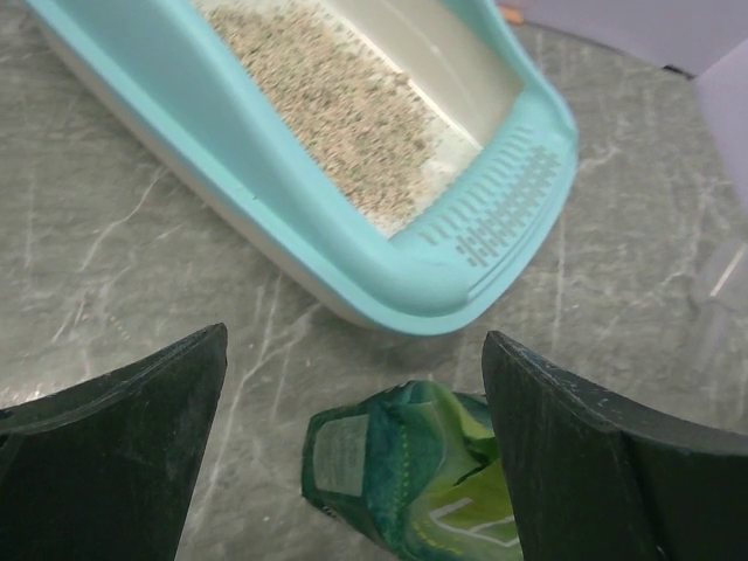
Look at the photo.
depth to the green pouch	234 mm
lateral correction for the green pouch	right
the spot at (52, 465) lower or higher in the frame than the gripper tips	lower
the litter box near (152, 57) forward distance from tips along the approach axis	201 mm
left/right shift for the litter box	left by 132 mm
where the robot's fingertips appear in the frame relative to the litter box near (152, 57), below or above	below
